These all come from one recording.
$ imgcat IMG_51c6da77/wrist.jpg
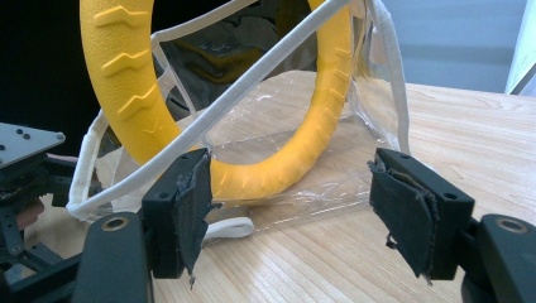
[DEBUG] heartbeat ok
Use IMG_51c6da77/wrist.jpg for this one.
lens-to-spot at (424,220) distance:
76 millimetres
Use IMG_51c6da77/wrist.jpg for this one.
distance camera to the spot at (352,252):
227 millimetres
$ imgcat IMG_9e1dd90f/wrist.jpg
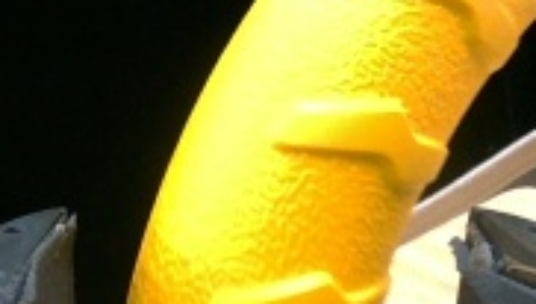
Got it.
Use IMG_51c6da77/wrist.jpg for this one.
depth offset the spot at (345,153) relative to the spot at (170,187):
265 millimetres
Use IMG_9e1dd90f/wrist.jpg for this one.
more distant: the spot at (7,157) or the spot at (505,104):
the spot at (505,104)
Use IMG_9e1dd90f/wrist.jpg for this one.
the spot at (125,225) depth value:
1149 millimetres
